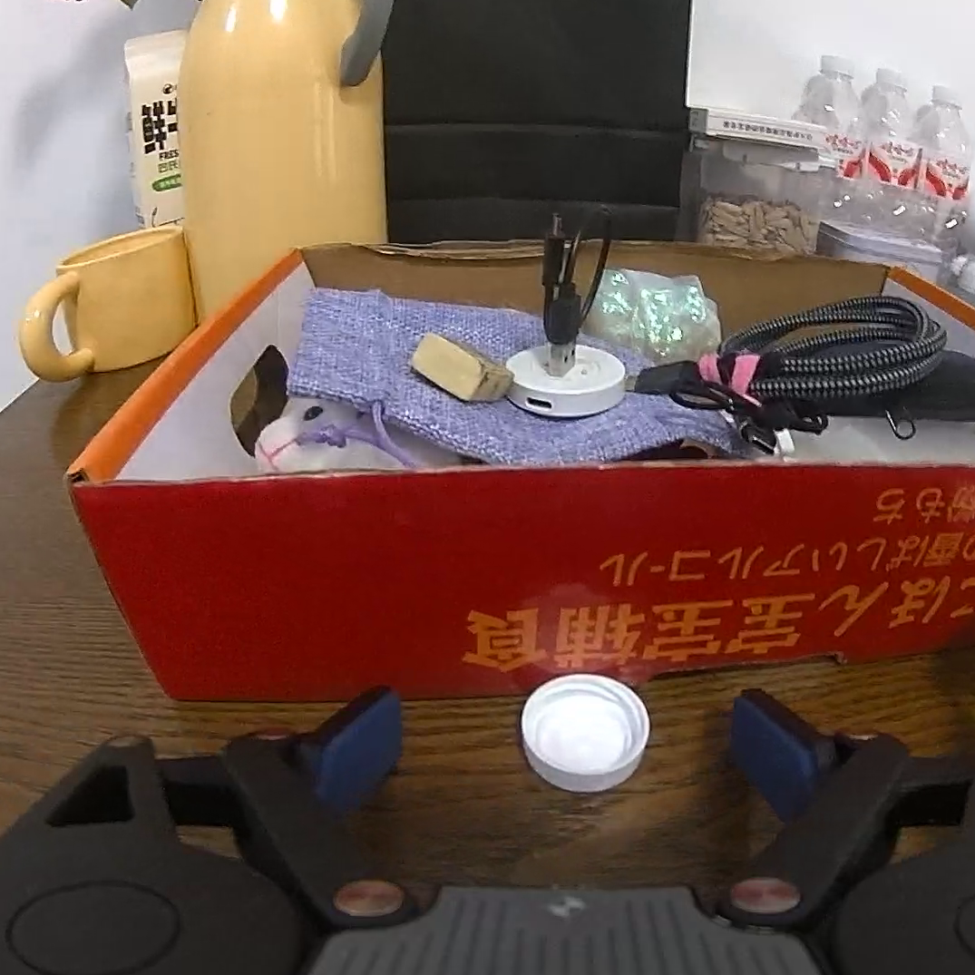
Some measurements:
Jaw opening for the white bottle cap seen at (585, 733)? Give it in cm.
3.1 centimeters.

Which is closer to where the photo was taken from, the purple pouch seen at (355, 349) or the red cardboard box seen at (574, 563)?
The red cardboard box.

Which one is closer to the lens, the white bottle cap seen at (585, 733) or the mug seen at (112, 309), in this image?
The white bottle cap.

